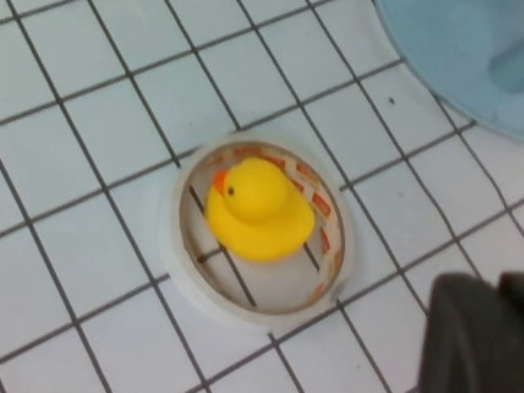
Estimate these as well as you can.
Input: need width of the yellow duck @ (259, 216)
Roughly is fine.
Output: A grasp on the yellow duck @ (259, 216) requires a jaw opening of about 40 mm.
